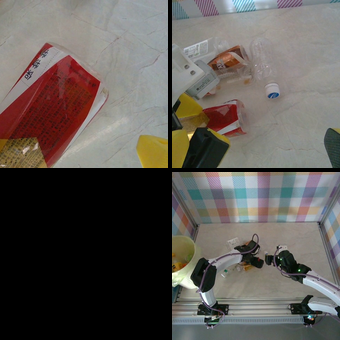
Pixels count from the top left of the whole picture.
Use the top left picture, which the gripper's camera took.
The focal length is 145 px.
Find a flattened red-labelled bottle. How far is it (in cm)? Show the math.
Location: (54, 117)
Endpoints: (5, 97), (70, 145)
Size in the image = sqrt((70 - 5)**2 + (145 - 97)**2) = 81 px
Real size ~ 5.5 cm
Depth = focal length * real size / size in the image = 145 * 5.5 / 81 = 9.8 cm
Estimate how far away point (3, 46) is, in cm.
15.0
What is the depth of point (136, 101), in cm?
17.1
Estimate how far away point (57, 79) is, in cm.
9.3
